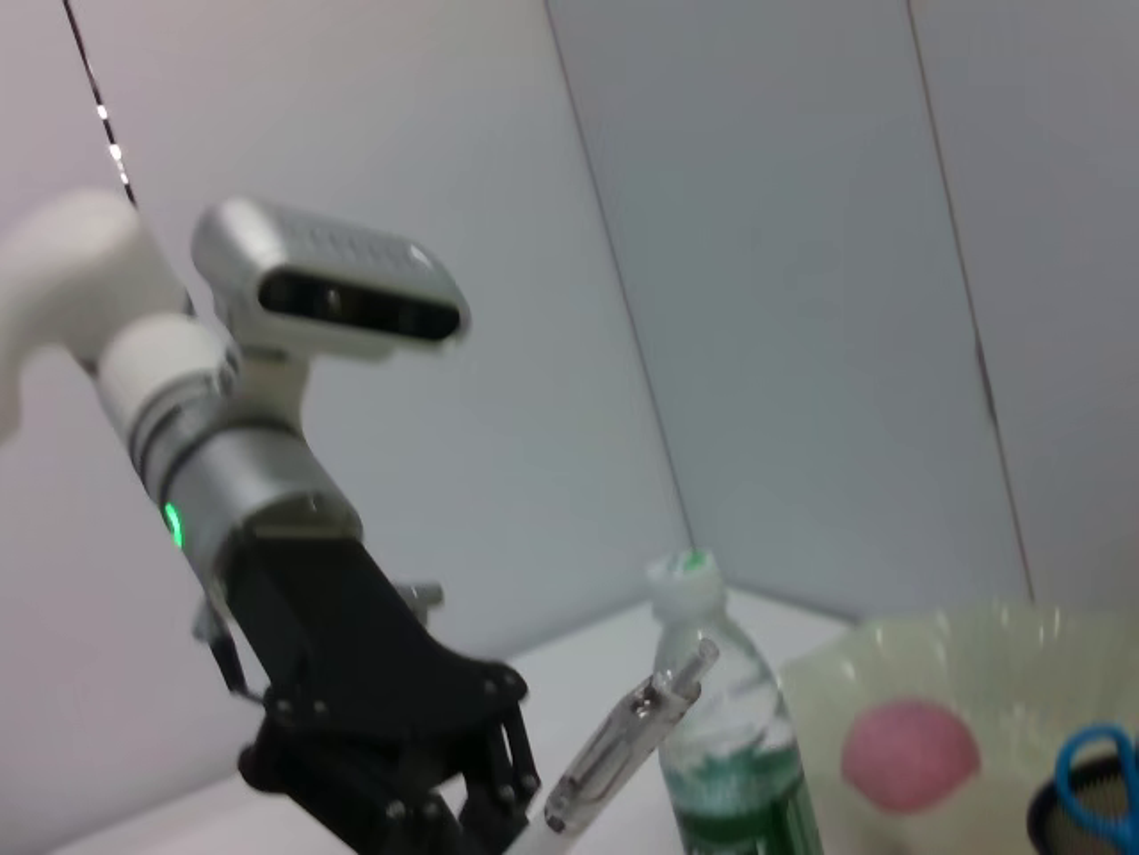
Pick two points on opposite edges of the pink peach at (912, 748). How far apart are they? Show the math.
Real span ≈ 6.1 cm
Edge pixels: (865, 796), (950, 711)
Span in pixels = √((950 − 865)² + (796 − 711)²) = 120 px
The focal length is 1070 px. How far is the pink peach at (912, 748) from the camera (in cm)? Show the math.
Distance = focal length × real span ÷ span in pixels = 1070 × 6.1 ÷ 120 = 54.4 cm
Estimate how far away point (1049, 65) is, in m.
0.534
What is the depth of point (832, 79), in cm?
66.6
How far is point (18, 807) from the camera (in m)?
0.808
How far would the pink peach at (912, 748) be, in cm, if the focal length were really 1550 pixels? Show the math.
Distance = focal length × real span ÷ span in pixels = 1550 × 6.1 ÷ 120 = 78.8 cm
